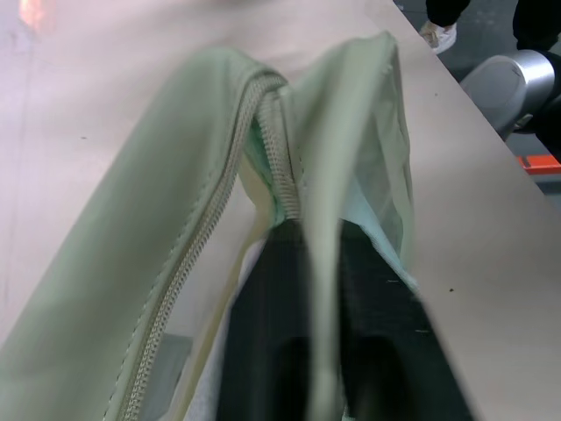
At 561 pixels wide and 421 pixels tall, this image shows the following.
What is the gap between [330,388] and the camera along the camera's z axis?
2.41 inches

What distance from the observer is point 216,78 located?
3.64 inches

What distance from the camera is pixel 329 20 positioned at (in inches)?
11.99

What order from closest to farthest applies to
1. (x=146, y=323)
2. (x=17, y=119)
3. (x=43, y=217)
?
(x=146, y=323) < (x=43, y=217) < (x=17, y=119)

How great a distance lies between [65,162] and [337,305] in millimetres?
314

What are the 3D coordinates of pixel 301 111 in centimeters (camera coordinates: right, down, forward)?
(0.5, -2.5, 8.8)

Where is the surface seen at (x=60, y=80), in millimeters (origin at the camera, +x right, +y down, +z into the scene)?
(-231, -136, 351)

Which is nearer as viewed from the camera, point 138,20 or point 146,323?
point 146,323

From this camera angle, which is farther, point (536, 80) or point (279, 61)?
point (536, 80)

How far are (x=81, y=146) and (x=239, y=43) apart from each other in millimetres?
170

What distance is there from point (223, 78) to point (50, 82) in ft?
1.19

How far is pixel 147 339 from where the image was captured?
8.2 cm

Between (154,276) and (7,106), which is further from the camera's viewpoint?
(7,106)

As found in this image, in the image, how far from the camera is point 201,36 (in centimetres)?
33.2

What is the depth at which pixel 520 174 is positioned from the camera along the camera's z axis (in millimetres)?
207

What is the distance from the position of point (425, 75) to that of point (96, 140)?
0.28 meters

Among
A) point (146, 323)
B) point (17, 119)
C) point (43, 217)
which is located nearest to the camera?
point (146, 323)

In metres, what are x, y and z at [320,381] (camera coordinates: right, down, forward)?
(0.007, 0.031, 0.061)

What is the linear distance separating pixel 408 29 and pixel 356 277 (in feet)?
0.94

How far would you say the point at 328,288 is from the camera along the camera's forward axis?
65 millimetres

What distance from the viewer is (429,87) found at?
249mm

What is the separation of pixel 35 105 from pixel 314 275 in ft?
1.30

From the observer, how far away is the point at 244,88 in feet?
0.29
